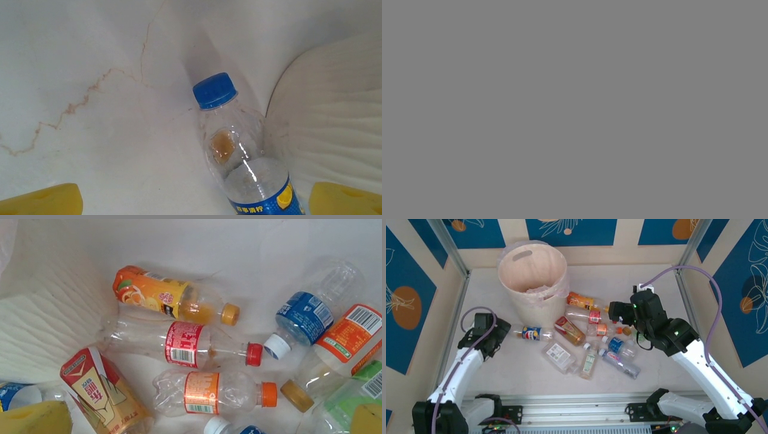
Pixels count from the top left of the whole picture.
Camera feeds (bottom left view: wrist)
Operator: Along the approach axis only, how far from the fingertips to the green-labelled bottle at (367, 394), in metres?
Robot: Roughly 0.166 m.
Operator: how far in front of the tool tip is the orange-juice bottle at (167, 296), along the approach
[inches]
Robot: Still 12.5 in.
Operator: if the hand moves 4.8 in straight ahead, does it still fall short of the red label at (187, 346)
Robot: Yes.
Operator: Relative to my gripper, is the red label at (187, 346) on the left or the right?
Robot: It's left for the red label at (187, 346).
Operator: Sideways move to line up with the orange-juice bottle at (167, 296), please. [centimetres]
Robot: Close to 6.0 cm to the left.
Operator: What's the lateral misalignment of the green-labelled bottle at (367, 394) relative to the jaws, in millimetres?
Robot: Roughly 171 mm to the right.
